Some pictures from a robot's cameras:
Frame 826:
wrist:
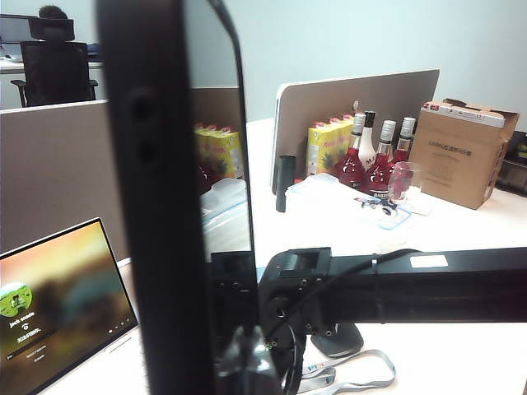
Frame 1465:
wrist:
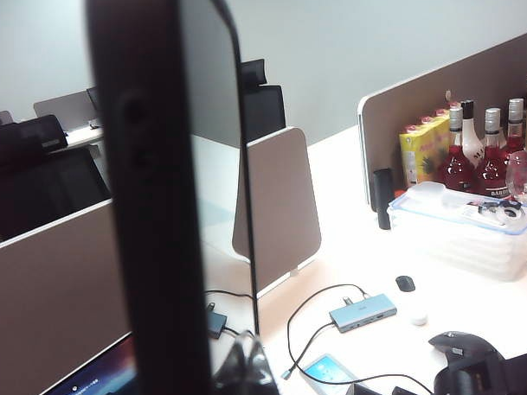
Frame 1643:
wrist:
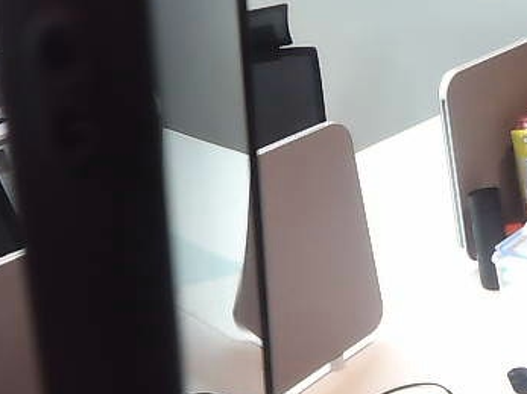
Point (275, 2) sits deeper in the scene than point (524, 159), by 93.2 inches.
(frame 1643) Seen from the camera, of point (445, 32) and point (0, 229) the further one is point (445, 32).
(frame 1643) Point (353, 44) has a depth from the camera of 125.5 inches.
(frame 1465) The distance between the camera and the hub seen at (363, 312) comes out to 30.0 inches.
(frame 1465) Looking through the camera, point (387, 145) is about 41.5 inches away.
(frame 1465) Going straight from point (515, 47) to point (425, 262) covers 41.5 inches.
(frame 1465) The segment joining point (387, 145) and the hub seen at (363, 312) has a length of 19.1 inches.
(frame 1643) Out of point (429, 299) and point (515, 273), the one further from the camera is point (429, 299).
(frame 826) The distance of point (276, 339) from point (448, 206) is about 42.0 inches.
